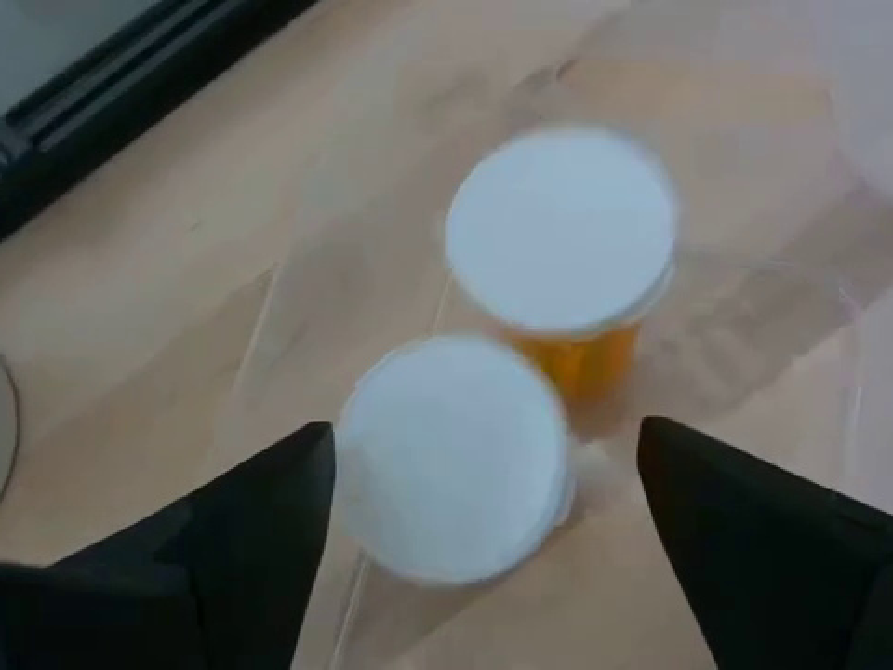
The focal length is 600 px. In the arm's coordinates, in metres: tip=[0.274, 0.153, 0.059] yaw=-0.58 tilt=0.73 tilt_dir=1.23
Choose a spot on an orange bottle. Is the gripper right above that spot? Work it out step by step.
Orange bottle: at (451, 456)
Where the gripper would land: (483, 446)
Error right in the image: about -0.006 m
Error up in the image: about -0.002 m
Image right, in the arm's axes = (cos(yaw), sin(yaw)) = (cos(-0.58), sin(-0.58)) = (0.836, -0.548)
Image up, in the arm's axes = (-sin(yaw), cos(yaw)) = (0.548, 0.836)
Move = error right * image right + error up * image up = -0.006 * (0.836, -0.548) + (-0.002) * (0.548, 0.836) = (-0.006, 0.002) m
Target = tip + move = (0.274, 0.153) + (-0.006, 0.002) = (0.268, 0.155) m
Distance to move = sqrt((-0.006)^2 + 0.002^2) = 0.006 m
Lined up (within 0.02 m)? 0.006 < 0.02, so yes
